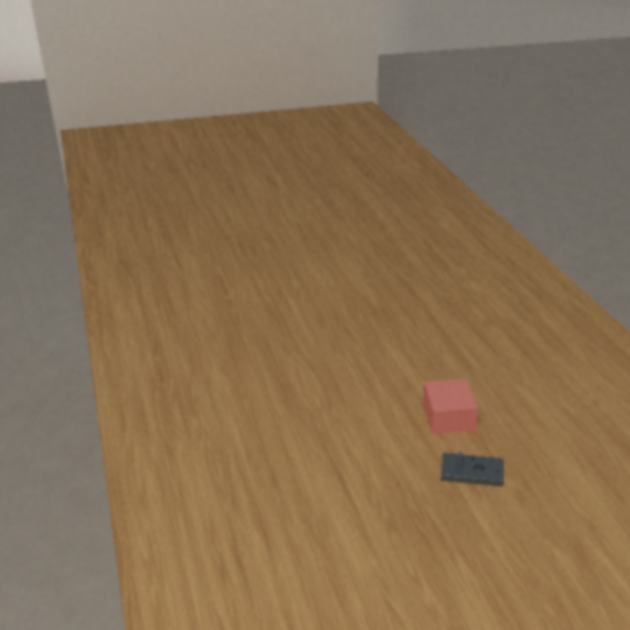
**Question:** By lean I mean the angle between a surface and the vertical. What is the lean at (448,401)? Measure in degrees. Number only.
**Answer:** 89

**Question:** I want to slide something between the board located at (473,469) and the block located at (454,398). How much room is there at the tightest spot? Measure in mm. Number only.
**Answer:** 48

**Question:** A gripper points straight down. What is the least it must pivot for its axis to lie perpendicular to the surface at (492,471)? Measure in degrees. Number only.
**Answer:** 3

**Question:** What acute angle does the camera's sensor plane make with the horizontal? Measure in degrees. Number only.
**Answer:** 57

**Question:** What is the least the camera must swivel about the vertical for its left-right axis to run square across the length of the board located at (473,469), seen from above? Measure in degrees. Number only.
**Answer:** 79

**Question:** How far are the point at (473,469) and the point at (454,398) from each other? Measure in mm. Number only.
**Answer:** 114

